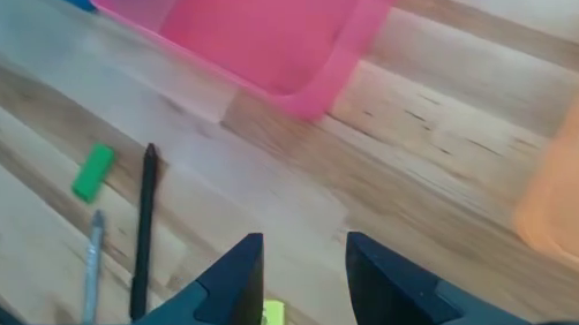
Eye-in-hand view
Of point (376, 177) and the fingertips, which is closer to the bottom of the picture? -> the fingertips
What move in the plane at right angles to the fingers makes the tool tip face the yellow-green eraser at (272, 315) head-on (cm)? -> 1.2 to the left, then 11.2 down
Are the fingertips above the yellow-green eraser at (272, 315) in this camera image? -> yes
